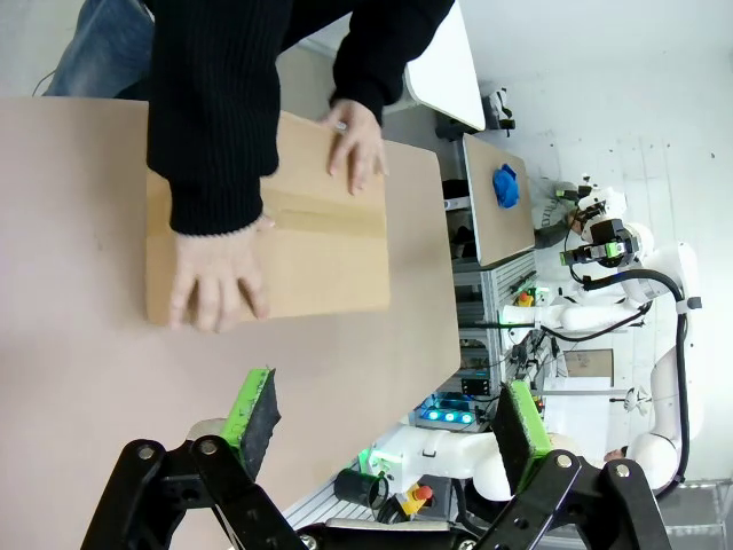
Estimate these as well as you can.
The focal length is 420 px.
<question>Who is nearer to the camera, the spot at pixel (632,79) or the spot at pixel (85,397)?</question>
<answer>spot at pixel (85,397)</answer>
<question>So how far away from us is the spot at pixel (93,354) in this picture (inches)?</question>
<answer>15</answer>
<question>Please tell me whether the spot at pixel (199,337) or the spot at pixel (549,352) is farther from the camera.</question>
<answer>spot at pixel (549,352)</answer>
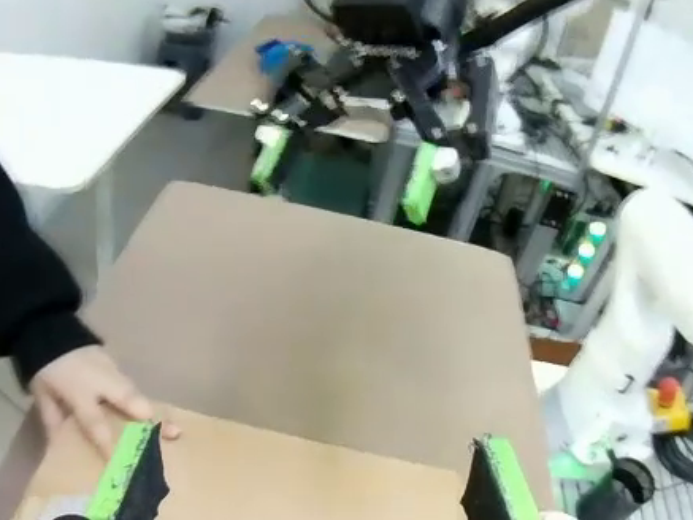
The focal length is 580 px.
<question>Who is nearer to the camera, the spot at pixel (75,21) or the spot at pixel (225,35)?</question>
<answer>spot at pixel (75,21)</answer>
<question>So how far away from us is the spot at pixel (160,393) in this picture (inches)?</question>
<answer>24</answer>
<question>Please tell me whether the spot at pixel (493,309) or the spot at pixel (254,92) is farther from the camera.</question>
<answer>spot at pixel (254,92)</answer>
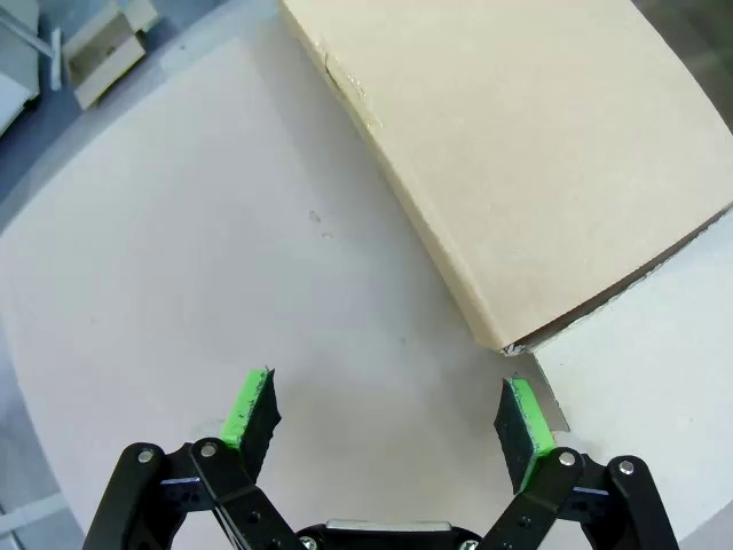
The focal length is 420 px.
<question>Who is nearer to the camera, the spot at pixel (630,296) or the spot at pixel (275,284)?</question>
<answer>spot at pixel (630,296)</answer>
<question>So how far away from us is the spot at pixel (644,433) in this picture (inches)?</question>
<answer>5</answer>
